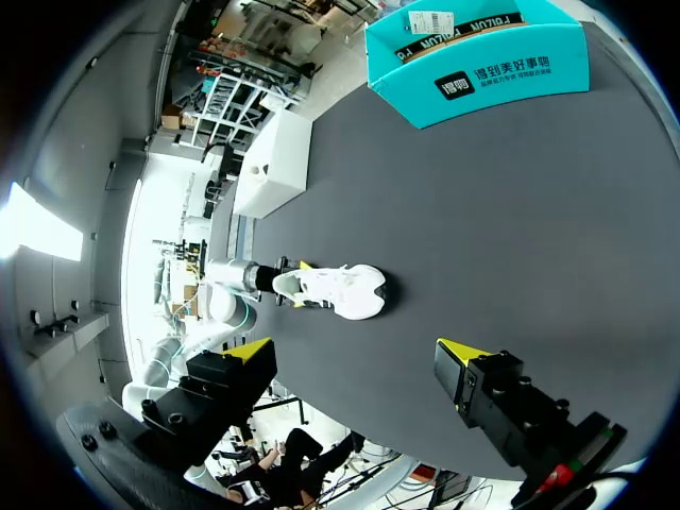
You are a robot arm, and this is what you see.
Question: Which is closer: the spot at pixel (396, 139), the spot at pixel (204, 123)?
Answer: The spot at pixel (396, 139)

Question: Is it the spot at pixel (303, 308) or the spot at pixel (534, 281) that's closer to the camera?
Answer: The spot at pixel (534, 281)

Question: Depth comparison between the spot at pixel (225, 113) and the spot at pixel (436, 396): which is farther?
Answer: The spot at pixel (225, 113)

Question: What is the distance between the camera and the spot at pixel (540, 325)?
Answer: 0.225 metres

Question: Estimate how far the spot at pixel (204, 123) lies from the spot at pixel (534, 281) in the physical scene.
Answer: 5.347 metres

